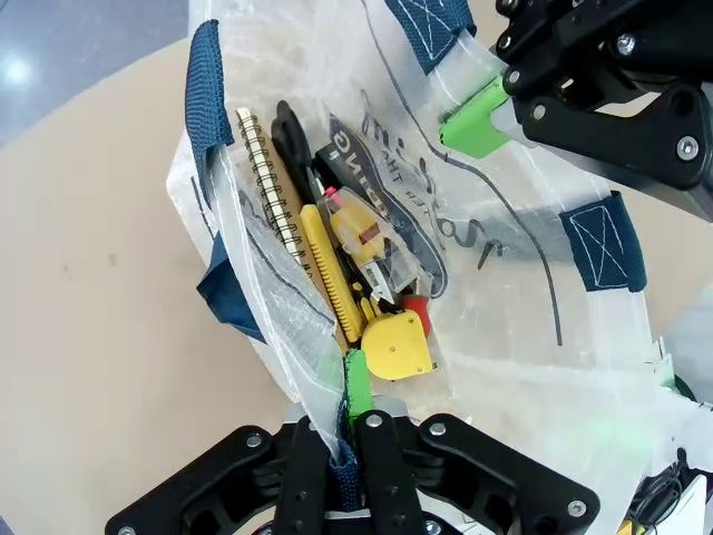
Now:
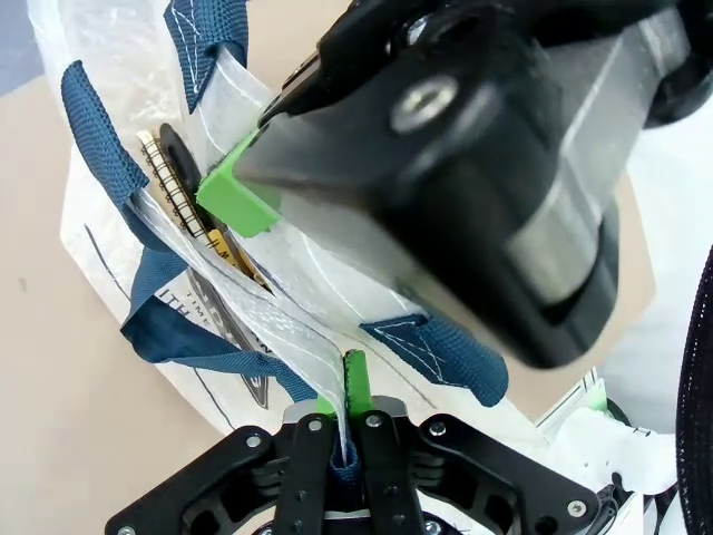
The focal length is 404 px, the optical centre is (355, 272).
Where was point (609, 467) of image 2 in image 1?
[675, 442]
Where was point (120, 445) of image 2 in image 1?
[206, 405]
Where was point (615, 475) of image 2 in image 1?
[680, 451]
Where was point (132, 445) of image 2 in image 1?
[217, 404]
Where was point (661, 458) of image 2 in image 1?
out of view
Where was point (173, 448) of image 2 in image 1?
[257, 407]
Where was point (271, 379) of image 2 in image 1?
hidden
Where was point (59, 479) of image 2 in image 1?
[142, 441]
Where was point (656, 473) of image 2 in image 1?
out of view
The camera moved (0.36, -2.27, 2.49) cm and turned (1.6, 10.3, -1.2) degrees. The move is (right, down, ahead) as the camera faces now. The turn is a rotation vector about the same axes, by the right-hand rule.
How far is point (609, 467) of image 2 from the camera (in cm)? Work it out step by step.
Match in image 1: (675, 442)
Lens distortion: too large to triangulate
Estimated depth ≈ 54.9 cm
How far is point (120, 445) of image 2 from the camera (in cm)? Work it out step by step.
Match in image 1: (206, 405)
Lens distortion: too large to triangulate
Estimated depth ≈ 30.4 cm
